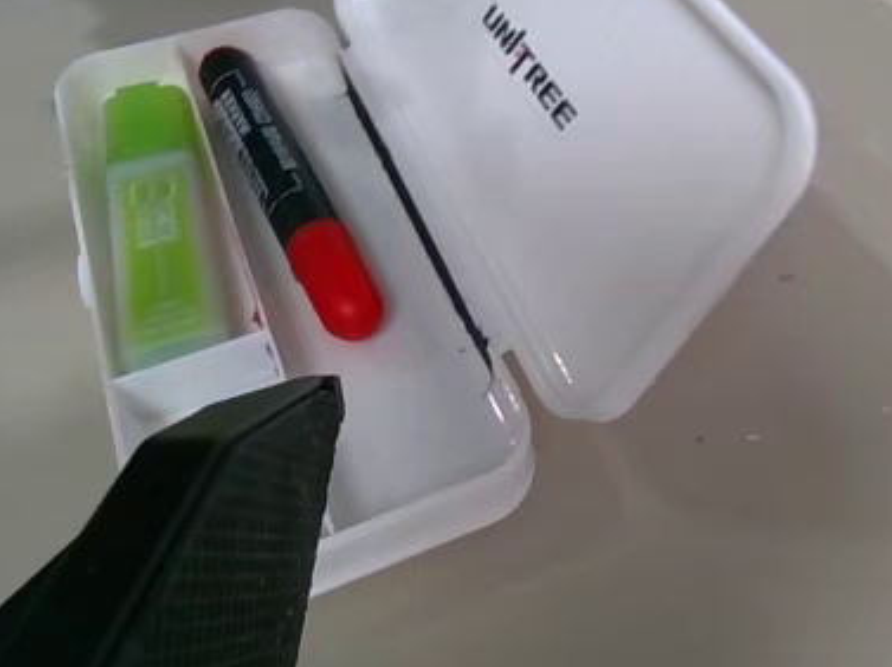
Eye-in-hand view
> What does the red-and-black marker located at x=327, y=261 measure across?
1.6 cm.
> For the log: distance between the lime-green marker located at x=169, y=313 and the case located at x=554, y=140?
10.3 cm.
